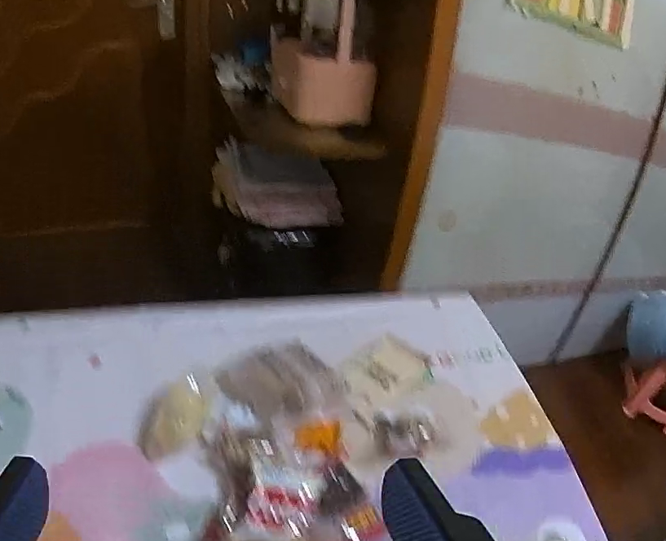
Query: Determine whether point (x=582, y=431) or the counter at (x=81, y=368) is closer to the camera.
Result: the counter at (x=81, y=368)
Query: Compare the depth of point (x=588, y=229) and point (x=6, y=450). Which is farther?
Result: point (x=588, y=229)
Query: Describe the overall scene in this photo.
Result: A blurry indoor view shows a white table with colorful printed shapes and a pile of what look like small packaged items on it. Behind it are a brown door and open shelves holding a pink container and a stack of folded or layered things. A pale wall is on the right, with a dark floor below it and part of a blue and pink object at the edge.
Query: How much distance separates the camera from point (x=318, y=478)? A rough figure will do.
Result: 0.40 meters
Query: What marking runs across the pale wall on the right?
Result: A wide pinkish horizontal band
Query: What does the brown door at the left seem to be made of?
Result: Dark wood
